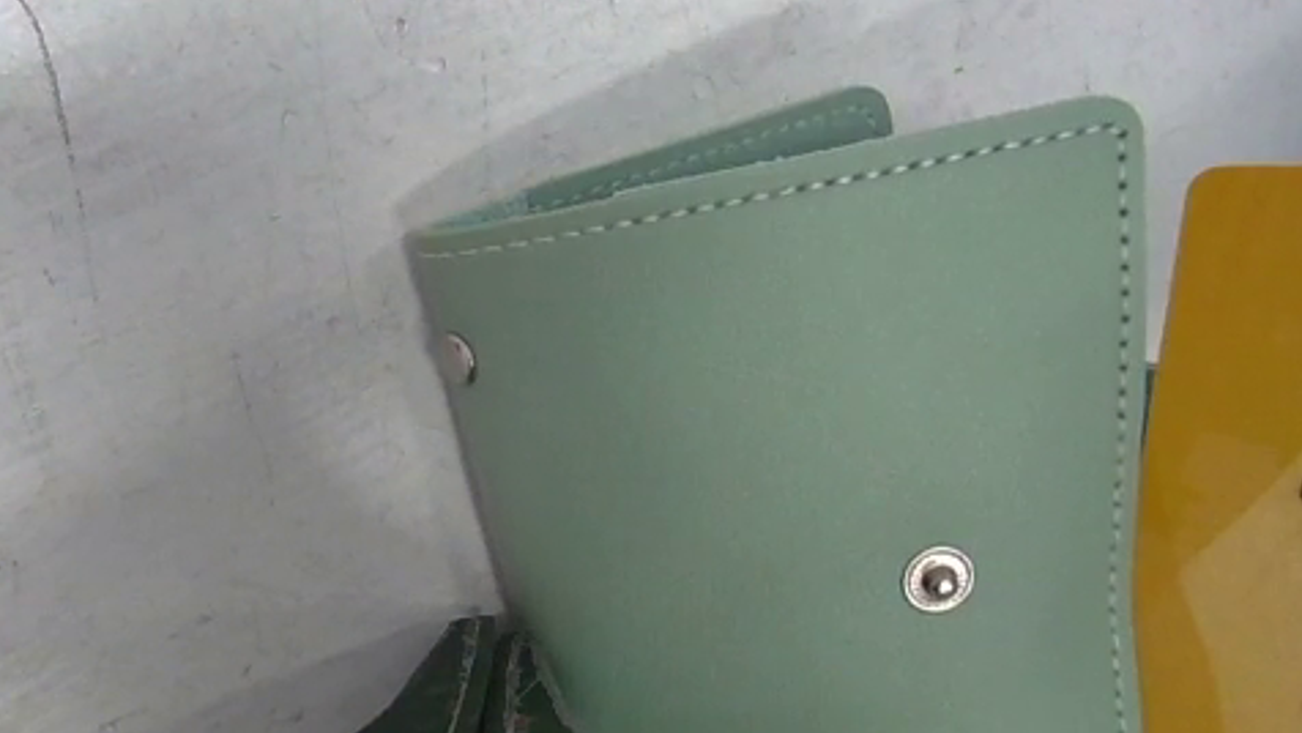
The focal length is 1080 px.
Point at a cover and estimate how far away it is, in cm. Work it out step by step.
Pixel: (811, 463)
Opposite edges: (470, 480), (1134, 485)
Span in pixels = sqrt((1134 - 470)^2 + (485 - 480)^2) = 664 px
Actual span: about 8.1 cm
Distance = focal length * actual span / span in pixels = 1080 * 8.1 / 664 = 13.2 cm
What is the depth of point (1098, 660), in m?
0.134
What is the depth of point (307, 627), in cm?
14.1
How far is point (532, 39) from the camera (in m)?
0.134
